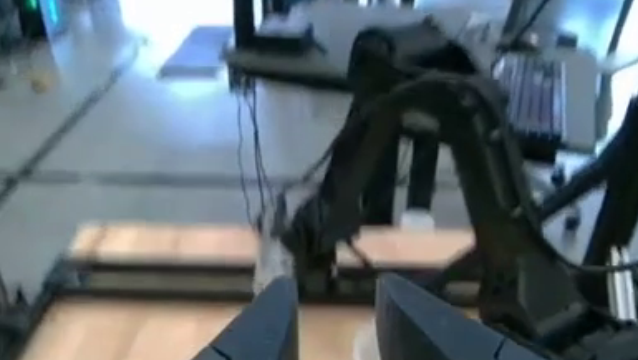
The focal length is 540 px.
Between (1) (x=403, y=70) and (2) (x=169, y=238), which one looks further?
(2) (x=169, y=238)

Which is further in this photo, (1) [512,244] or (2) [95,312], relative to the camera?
(2) [95,312]

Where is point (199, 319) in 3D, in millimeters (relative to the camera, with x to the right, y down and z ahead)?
(-158, 184, 693)

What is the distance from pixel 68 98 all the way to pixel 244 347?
3.940 meters

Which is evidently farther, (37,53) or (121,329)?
(37,53)

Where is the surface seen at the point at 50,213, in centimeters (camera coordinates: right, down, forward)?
(-126.6, 15.7, 243.4)

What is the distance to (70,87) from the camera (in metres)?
3.775

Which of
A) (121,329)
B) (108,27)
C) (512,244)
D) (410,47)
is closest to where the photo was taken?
(512,244)

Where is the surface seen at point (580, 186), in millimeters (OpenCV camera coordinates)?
(309, 9, 656)

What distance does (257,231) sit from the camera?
2.800 feet

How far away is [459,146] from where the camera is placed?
0.421m

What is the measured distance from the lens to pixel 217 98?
3573mm

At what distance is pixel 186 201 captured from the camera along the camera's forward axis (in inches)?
100.28

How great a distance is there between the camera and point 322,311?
71.0cm

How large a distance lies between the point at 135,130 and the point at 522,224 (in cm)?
307.1

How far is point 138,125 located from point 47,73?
1282 mm

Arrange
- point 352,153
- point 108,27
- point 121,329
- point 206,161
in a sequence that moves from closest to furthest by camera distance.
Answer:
point 352,153 < point 121,329 < point 206,161 < point 108,27

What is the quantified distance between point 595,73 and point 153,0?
16.097ft

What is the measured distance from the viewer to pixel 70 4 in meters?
5.269

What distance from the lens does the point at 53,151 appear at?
9.692 feet

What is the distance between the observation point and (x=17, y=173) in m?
2.756

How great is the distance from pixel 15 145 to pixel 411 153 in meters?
2.719

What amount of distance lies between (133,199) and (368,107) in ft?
7.460
